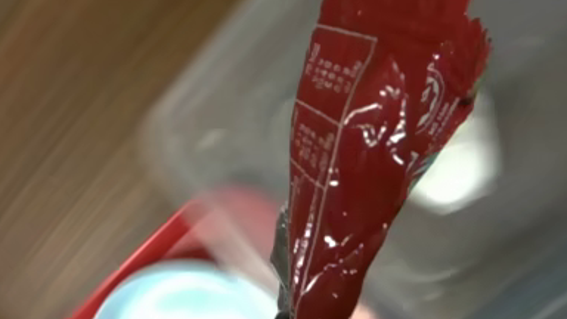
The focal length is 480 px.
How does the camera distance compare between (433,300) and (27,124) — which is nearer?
(433,300)

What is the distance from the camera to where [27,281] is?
1.296 feet

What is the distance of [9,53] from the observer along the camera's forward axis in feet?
1.245

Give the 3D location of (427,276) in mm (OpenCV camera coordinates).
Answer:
(88, 71, 288)

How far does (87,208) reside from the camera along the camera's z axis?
0.369 meters

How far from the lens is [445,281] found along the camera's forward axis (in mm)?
285

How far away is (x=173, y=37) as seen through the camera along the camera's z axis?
33.3 centimetres

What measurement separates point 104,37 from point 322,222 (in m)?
0.316

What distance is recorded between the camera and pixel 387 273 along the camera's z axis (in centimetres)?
29.6

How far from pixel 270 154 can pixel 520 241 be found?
0.522ft

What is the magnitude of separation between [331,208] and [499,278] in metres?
0.235

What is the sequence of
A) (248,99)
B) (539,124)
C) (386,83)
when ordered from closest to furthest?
(386,83), (539,124), (248,99)

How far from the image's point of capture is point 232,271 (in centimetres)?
33.0

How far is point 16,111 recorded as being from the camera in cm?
38.2

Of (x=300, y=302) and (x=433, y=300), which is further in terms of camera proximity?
(x=433, y=300)

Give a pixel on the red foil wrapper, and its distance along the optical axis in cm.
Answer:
[375, 114], 8.1 cm

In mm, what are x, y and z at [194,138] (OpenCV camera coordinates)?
(-61, -15, 334)

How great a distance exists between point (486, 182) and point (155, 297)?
0.233 meters
